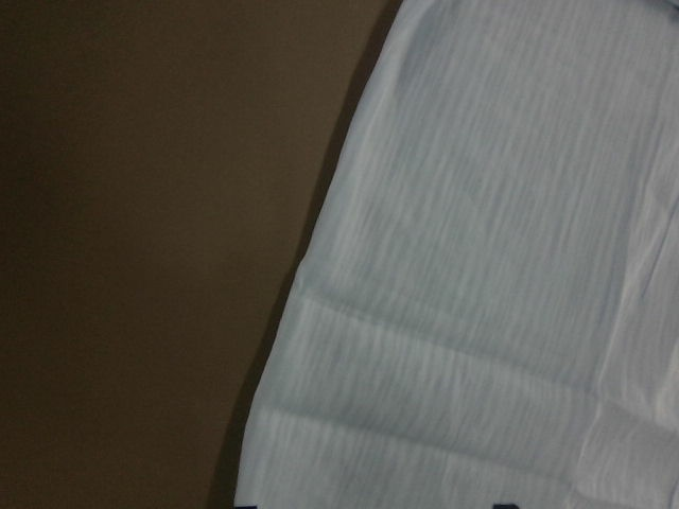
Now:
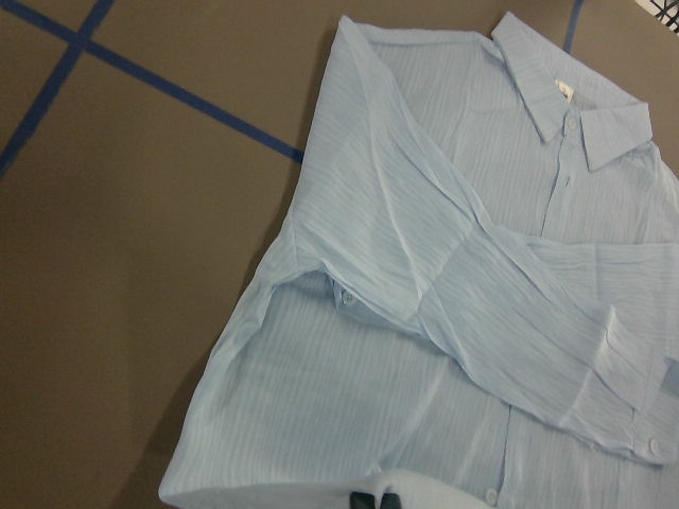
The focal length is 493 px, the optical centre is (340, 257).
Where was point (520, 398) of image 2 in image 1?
out of view
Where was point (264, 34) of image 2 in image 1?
out of view
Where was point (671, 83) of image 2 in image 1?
out of view
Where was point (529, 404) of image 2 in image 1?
out of view
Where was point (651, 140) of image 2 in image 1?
out of view
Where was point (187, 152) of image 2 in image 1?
out of view
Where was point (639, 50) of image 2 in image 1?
out of view
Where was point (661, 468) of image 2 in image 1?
out of view
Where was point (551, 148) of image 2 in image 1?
out of view
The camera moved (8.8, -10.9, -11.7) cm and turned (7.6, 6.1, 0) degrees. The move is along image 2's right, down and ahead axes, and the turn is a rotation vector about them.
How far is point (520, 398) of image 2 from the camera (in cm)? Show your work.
Match in image 1: out of view, so can't triangulate
Estimated depth: about 42.8 cm
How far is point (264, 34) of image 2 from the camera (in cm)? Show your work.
Match in image 1: out of view, so can't triangulate
Estimated depth: about 40.0 cm
